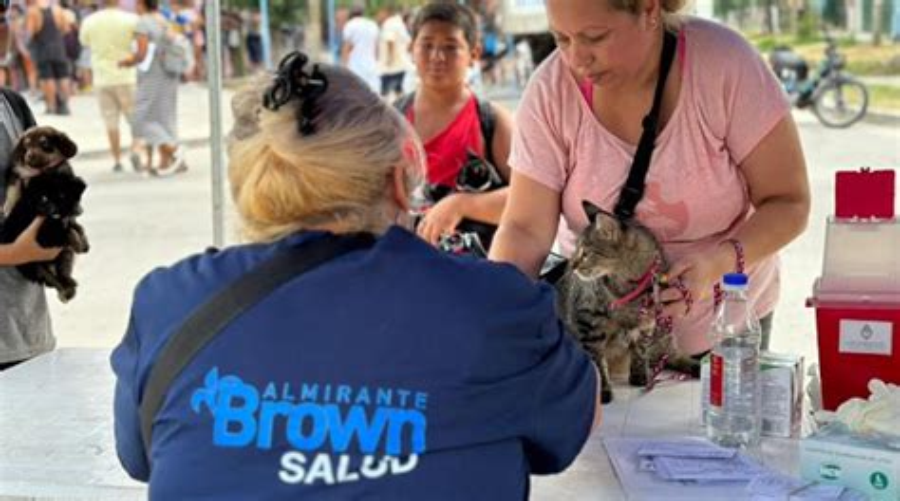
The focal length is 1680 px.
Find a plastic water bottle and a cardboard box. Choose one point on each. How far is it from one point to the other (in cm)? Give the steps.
Plastic water bottle: pixel (735, 369), depth ≈ 218.8 cm
Cardboard box: pixel (773, 393), depth ≈ 222.8 cm
Gap in the image plane ≈ 6.7 cm
Depth gap = 222.8 - 218.8 = 4.0 cm
Distance = √(gap in the image plane² + depth gap²) = √(6.7² + 4.0²) = 7.8 cm
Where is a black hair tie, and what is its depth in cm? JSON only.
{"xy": [297, 90], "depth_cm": 183.4}
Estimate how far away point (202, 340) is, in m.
1.774
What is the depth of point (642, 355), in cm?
240.9
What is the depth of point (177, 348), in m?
1.784
